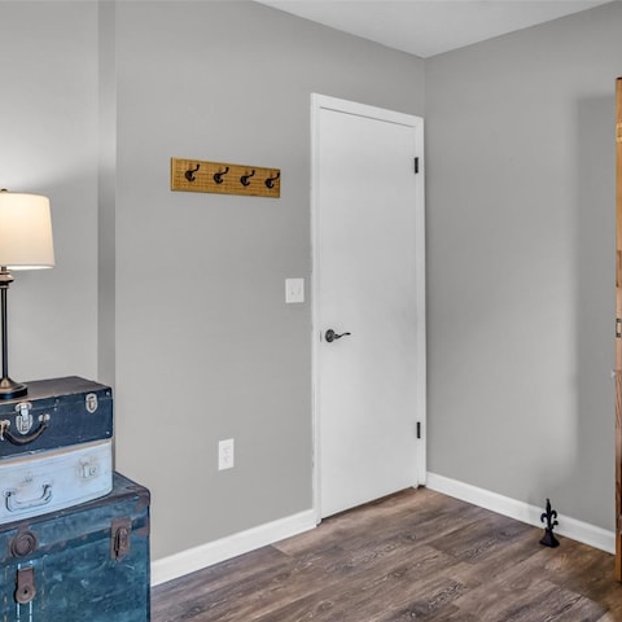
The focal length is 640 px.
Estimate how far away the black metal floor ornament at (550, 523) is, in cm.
287.1
